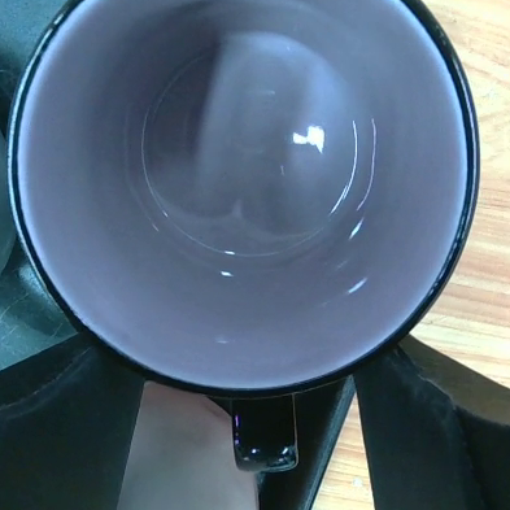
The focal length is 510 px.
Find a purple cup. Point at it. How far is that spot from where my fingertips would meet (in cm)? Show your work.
Where the fingertips would meet: pixel (249, 313), depth ≈ 14.9 cm
Purple cup: pixel (243, 160), depth ≈ 14.4 cm
Ahead = object depth - fingertip depth = 14.4 - 14.9 = -0.5 cm
Right of the fingertips ≈ -0.2 cm
Down from the fingertips ≈ -4.4 cm
Total distance = sqrt(ahead^2 + right^2 + down^2) = sqrt((-0.5)^2 + (-0.2)^2 + (-4.4)^2) = 4.4 cm
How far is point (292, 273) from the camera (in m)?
0.134
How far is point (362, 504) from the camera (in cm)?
22.2
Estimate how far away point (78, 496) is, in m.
0.093
